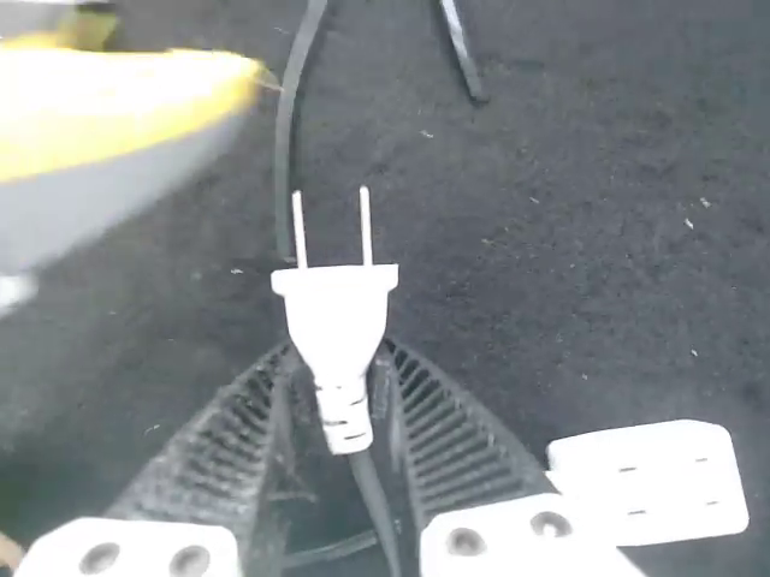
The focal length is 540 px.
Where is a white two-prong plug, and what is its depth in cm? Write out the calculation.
Pixel: (333, 316)
Endpoints: (290, 335), (388, 300)
Apparent span = √((388 - 290)² + (335 - 300)²) = 104 px
Physical span ≈ 2.3 cm
Depth = focal length · physical span / apparent span = 540 · 2.3 / 104 = 11.9 cm
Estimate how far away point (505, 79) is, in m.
0.20
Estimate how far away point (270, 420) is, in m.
0.10
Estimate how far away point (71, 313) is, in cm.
18.6
